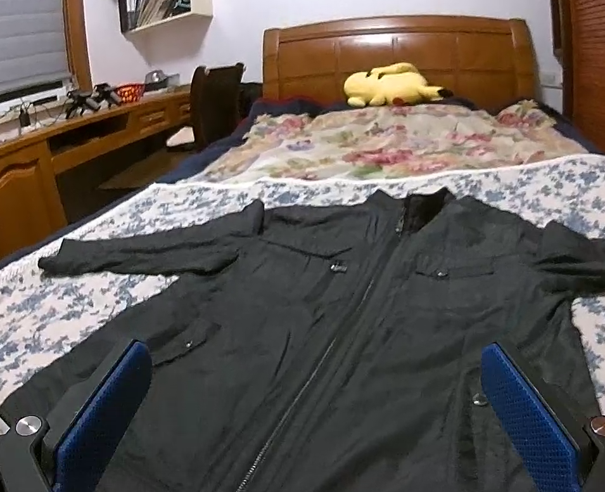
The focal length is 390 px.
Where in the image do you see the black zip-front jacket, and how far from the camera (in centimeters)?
[344,369], 34.4 centimeters

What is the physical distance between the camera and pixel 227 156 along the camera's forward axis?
1.288 metres

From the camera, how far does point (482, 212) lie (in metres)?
0.590

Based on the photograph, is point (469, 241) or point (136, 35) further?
point (136, 35)

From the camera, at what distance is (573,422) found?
6.6 cm

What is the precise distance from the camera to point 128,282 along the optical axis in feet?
1.876

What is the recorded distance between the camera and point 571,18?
1.160m

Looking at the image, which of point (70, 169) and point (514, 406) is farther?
point (70, 169)

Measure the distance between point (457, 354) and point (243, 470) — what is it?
0.697 feet

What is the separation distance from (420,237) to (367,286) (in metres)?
0.145

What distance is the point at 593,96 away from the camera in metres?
1.094

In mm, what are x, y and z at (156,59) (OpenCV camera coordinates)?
(-944, -1179, 2194)

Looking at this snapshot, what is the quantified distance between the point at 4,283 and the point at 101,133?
3.788ft

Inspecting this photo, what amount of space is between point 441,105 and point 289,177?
37.27 inches

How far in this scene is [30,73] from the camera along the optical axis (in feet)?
4.636

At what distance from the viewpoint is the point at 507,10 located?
1.557 metres

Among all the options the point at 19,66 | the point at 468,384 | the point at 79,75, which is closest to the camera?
the point at 468,384

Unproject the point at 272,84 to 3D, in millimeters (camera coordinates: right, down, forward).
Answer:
(-162, -860, 1976)
